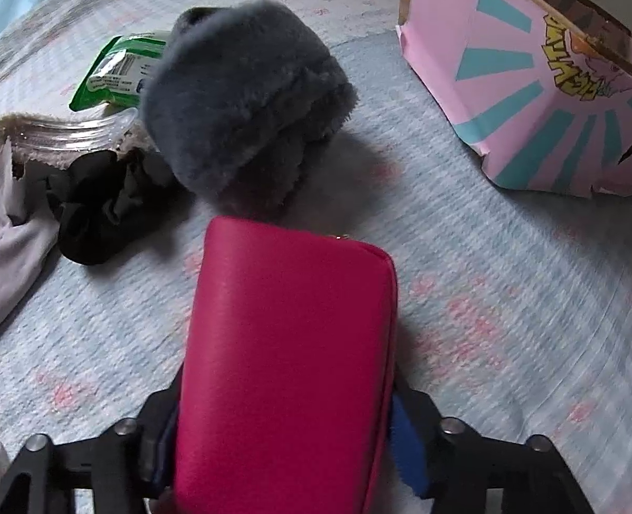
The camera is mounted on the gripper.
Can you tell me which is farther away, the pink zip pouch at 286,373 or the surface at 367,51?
the surface at 367,51
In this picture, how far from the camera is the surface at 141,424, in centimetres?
Looks like 7.0 centimetres.
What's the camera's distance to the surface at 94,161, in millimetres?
Maybe 123 millimetres.
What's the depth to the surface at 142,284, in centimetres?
12.6 centimetres.
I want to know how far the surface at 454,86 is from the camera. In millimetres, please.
Somewhere near 157 millimetres.
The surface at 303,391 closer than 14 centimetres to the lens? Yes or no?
yes
